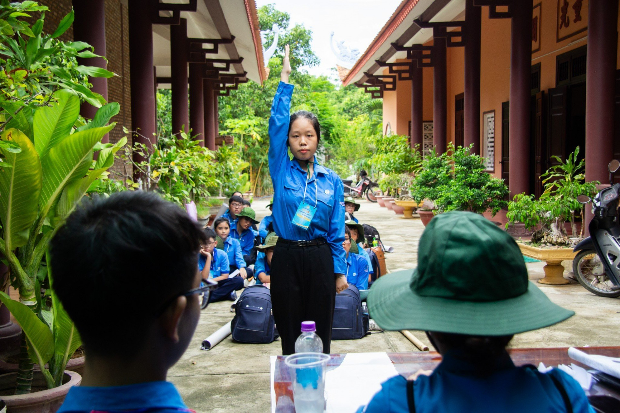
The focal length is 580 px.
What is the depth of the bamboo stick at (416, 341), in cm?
414.1
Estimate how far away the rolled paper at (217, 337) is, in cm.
447.7
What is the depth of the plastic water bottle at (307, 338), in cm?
264.1
